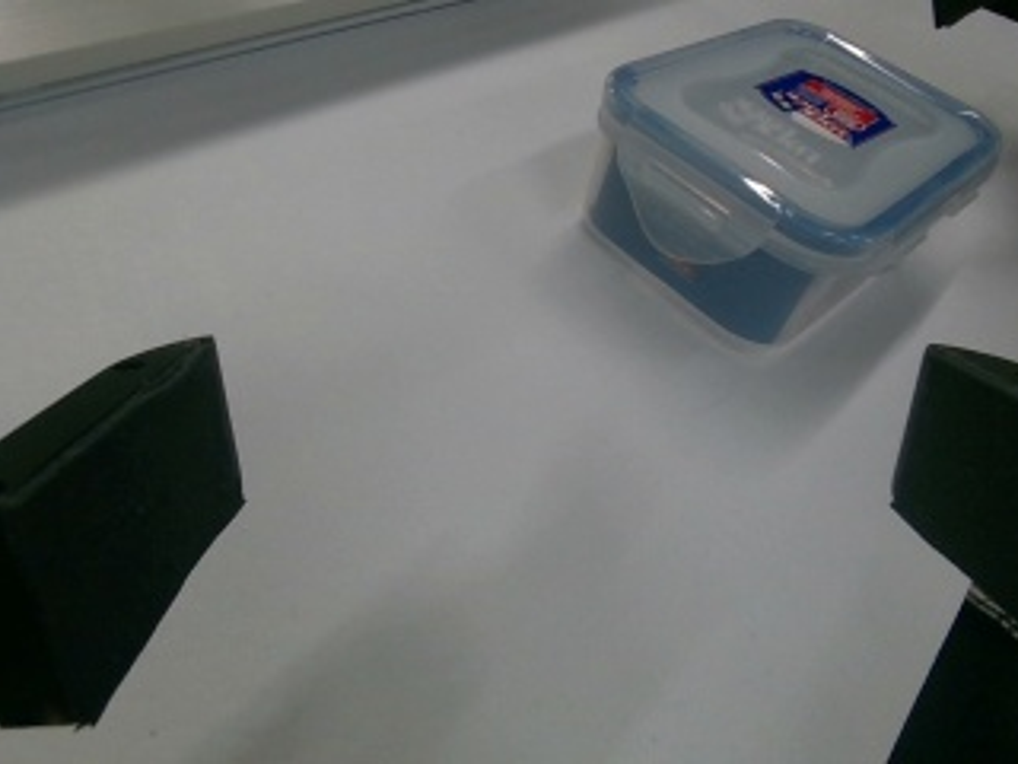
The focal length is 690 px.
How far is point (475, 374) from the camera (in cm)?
18.6
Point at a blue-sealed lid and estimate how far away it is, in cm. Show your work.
Location: (828, 148)
Endpoints: (657, 57), (943, 210)
Apparent span = √((943 - 657)² + (210 - 57)²) = 324 px
Actual span ≈ 9.4 cm
Distance = focal length × actual span / apparent span = 690 × 9.4 / 324 = 20.0 cm
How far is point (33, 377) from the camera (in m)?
0.16
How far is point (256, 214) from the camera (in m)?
0.21
